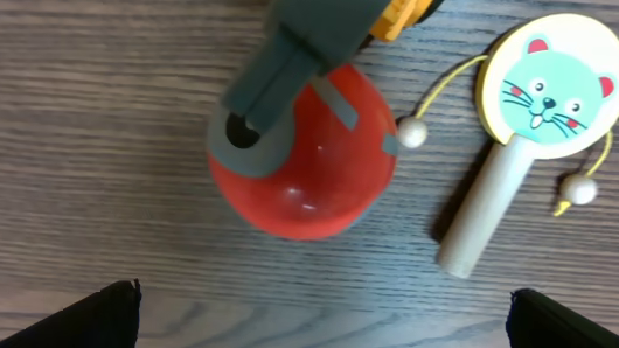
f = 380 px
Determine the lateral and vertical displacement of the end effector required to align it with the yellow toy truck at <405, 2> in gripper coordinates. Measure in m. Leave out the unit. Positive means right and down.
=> (+0.020, -0.068)
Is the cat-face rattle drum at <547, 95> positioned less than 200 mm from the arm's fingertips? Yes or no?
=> yes
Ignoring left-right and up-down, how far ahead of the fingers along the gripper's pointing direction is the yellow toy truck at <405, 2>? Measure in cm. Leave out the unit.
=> 2.9
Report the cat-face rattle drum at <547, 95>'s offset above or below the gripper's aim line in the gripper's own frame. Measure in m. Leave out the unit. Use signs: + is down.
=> -0.037
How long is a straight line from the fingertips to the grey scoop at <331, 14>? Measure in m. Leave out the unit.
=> 0.069
